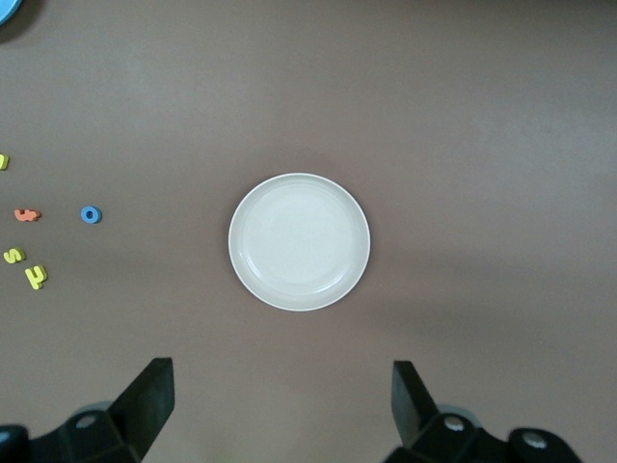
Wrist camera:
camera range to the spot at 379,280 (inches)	22.0
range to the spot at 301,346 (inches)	22.9
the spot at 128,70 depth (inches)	19.9
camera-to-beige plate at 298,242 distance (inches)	21.4
